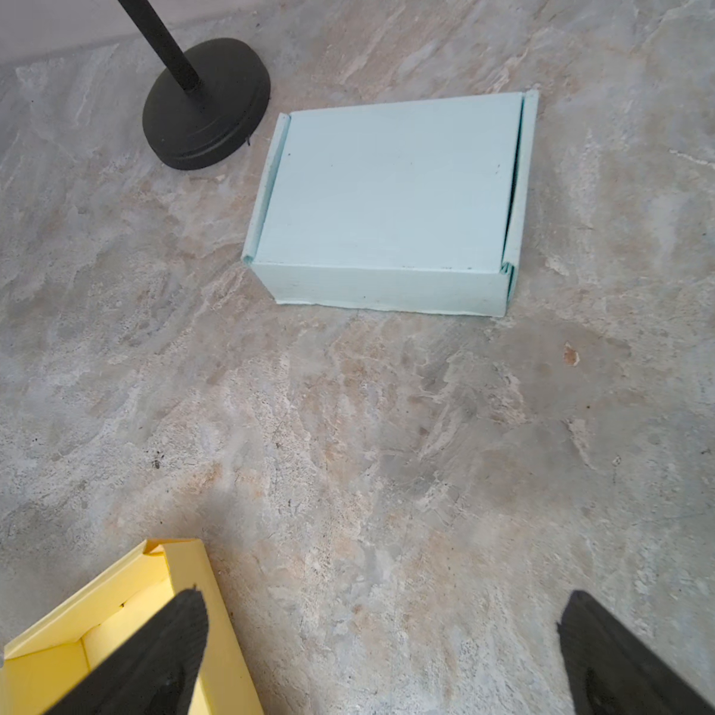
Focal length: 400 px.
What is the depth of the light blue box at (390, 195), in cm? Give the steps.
Actual size ≈ 15.7 cm
Endpoints: (259, 188), (525, 204)
Apparent size = √((525 − 259)² + (204 − 188)²) = 266 px
Depth = focal length × actual size / apparent size = 400 × 15.7 / 266 = 23.6 cm
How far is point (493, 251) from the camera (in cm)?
19.9
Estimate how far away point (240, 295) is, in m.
0.287
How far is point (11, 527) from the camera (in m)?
0.288
